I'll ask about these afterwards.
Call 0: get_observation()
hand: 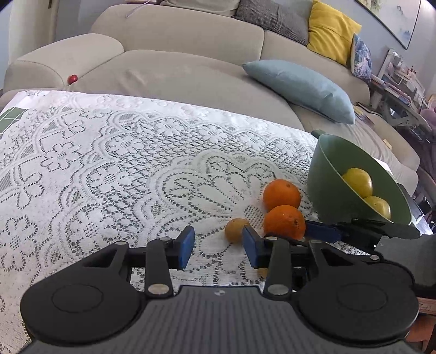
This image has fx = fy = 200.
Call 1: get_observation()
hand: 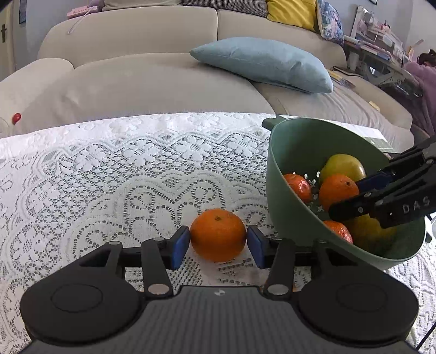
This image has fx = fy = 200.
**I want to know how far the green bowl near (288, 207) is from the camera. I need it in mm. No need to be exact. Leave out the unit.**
135

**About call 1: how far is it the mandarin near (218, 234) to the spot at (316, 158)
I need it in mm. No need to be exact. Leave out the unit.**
189

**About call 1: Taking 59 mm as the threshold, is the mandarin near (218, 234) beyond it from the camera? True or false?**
true

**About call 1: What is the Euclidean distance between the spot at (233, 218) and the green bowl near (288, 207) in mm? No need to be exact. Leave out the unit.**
41

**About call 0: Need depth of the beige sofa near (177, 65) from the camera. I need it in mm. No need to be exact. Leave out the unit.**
600

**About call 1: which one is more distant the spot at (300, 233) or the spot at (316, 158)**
spot at (316, 158)

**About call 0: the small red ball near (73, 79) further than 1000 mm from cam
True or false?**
false

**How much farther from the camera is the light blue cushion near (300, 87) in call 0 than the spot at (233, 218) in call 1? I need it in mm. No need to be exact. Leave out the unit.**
465

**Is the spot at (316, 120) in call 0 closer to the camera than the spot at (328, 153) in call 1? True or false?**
false

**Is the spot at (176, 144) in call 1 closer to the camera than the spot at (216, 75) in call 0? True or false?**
true

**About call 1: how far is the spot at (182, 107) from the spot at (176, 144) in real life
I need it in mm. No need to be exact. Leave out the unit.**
138

